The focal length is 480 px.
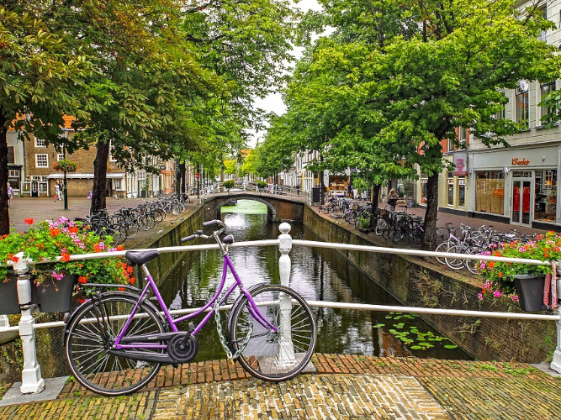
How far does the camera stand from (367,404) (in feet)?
11.1

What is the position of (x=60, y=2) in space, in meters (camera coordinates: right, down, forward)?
(-4.23, -4.01, 9.28)

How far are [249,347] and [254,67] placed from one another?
16.7 metres

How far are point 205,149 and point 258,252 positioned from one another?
10.2 metres

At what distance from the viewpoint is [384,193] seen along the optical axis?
42983mm

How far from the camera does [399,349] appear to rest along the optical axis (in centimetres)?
1030

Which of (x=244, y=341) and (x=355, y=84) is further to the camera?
(x=355, y=84)

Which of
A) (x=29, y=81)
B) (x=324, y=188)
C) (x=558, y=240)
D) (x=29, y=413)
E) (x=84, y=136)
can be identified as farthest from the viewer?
(x=324, y=188)

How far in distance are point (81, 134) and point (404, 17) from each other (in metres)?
9.69

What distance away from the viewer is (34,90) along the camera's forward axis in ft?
23.4

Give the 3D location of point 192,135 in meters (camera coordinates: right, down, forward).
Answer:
(-2.40, -2.02, 13.13)

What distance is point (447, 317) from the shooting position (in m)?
11.0

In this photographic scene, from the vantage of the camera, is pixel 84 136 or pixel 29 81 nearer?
pixel 29 81

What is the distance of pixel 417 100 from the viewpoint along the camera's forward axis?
13.1 meters

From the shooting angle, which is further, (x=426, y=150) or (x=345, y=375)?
(x=426, y=150)

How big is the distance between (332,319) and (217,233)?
360 inches

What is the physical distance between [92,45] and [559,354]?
426 inches

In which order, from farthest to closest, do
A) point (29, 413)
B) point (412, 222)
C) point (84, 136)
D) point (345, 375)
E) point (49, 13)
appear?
point (412, 222) → point (84, 136) → point (49, 13) → point (345, 375) → point (29, 413)

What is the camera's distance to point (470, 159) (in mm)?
26667

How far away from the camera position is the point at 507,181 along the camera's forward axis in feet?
74.4

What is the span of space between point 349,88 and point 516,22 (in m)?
4.41

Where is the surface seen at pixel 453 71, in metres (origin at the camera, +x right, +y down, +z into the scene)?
(4.48, -3.58, 12.57)

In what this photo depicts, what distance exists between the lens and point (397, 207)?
116 feet
